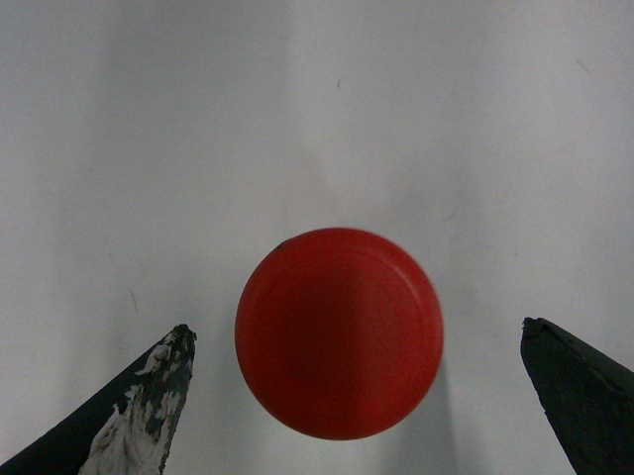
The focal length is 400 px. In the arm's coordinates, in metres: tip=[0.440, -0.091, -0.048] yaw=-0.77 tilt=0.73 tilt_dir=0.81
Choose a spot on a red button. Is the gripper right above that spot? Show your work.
Red button: pixel (340, 319)
Going straight down, the gripper lands at: (363, 333)
Offset right in the image: about -0.006 m
Offset up in the image: about 0.003 m
Image right, in the arm's axes = (cos(yaw), sin(yaw)) = (cos(-0.77), sin(-0.77)) = (0.718, -0.696)
Image up, in the arm's axes = (-sin(yaw), cos(yaw)) = (0.696, 0.718)
Move = offset right * image right + offset up * image up = -0.006 * (0.718, -0.696) + 0.003 * (0.696, 0.718) = (-0.002, 0.006) m
New position = tip + move = (0.440, -0.091) + (-0.002, 0.006) = (0.438, -0.085) m
Distance to move = sqrt((-0.002)^2 + 0.006^2) = 0.006 m
Lined up (within 0.02 m)? 0.006 < 0.02, so yes
